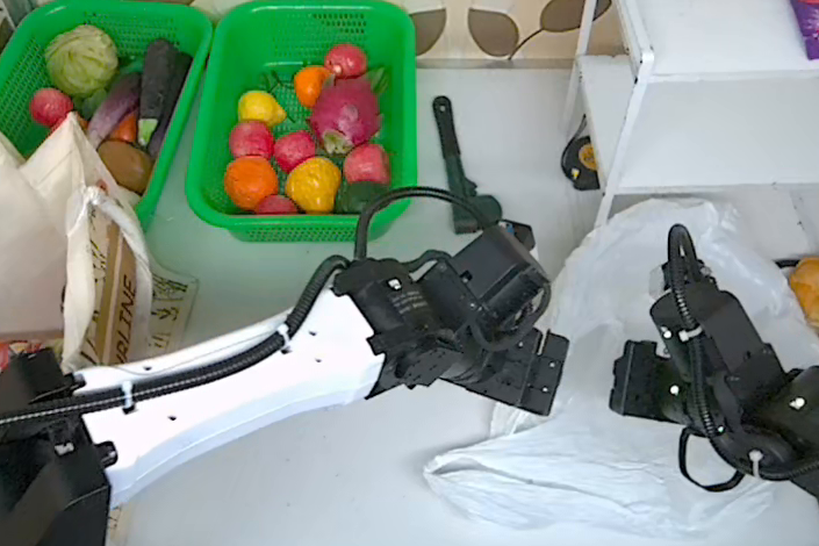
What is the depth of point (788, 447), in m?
0.585
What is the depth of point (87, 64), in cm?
112.3
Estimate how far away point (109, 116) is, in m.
1.076
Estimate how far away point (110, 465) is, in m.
0.434
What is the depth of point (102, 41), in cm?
114.4
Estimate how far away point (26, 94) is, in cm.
112.9
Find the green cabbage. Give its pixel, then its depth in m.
(81, 59), 1.119 m
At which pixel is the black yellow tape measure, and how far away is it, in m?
(575, 159), 1.099 m
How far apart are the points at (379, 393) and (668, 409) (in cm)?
28.6
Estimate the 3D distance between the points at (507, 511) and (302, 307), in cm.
39.5
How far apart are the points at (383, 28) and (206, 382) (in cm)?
74.2
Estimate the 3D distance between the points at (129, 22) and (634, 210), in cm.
71.8
